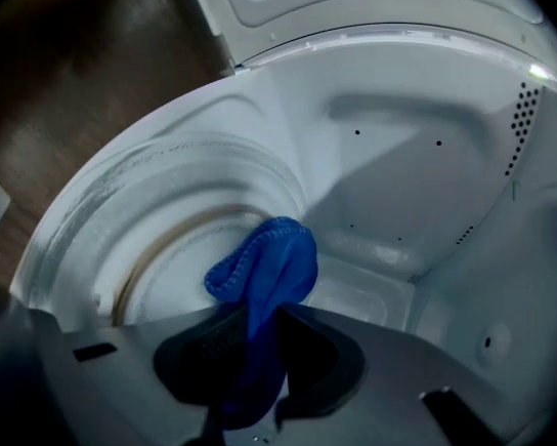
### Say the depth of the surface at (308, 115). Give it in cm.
11.0 cm

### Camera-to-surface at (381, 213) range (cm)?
16.2 cm

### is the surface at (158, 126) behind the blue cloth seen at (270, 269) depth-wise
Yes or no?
No

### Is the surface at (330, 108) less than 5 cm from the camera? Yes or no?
No

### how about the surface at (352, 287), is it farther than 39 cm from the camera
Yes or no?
No

